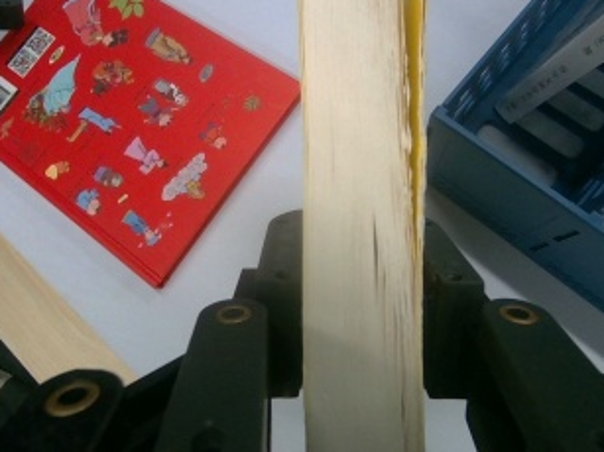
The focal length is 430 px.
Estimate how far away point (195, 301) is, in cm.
29.2
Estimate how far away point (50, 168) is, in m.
0.319
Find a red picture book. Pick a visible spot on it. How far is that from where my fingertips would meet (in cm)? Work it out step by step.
Where the fingertips would meet: at (344, 241), depth ~ 11.2 cm
Red picture book: at (126, 109), depth ~ 32.0 cm
Forward = object depth - fingertip depth = 32.0 - 11.2 = 20.8 cm
Right of the fingertips ~ -14.6 cm
Down from the fingertips ~ -8.7 cm
Distance = sqrt(forward**2 + right**2 + down**2) = sqrt(20.8**2 + (-14.6)**2 + (-8.7)**2) = 26.9 cm
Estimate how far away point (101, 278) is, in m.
0.305
